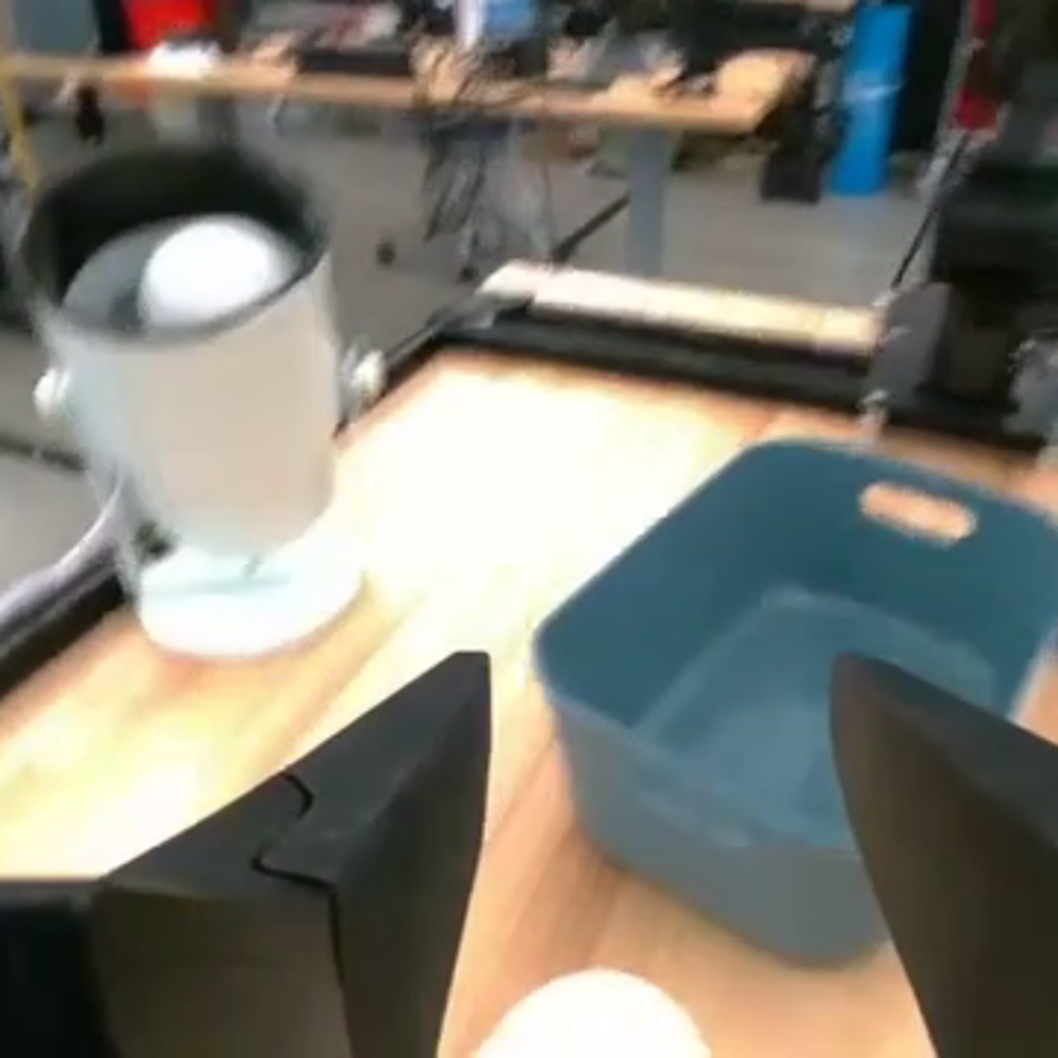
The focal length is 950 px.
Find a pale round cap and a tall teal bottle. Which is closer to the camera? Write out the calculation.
Pale round cap: pixel (224, 263), depth ~ 34.7 cm
Tall teal bottle: pixel (877, 83), depth ~ 346.7 cm
Depths: 34.7 < 346.7
Closer to the camera: pale round cap
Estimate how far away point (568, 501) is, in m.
0.535
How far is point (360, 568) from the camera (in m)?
0.463
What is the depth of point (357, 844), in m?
0.064
